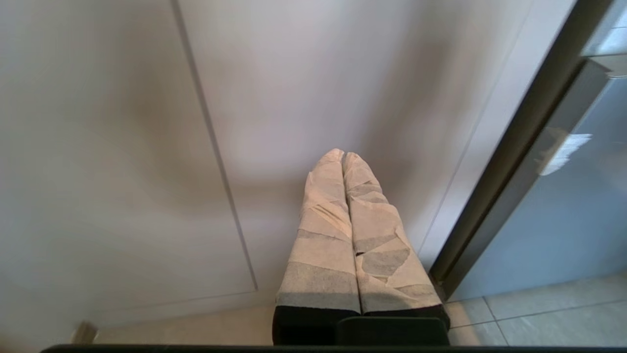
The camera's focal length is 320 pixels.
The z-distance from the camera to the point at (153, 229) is 63 centimetres.
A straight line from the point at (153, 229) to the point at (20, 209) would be 20 centimetres long.
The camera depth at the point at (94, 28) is 36 centimetres.
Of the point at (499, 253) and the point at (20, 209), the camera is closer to the point at (20, 209).
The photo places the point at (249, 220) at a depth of 66 centimetres.
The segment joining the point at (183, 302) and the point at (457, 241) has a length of 77 centimetres.
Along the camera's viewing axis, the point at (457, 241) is 88 centimetres out.
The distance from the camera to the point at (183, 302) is 88 centimetres.
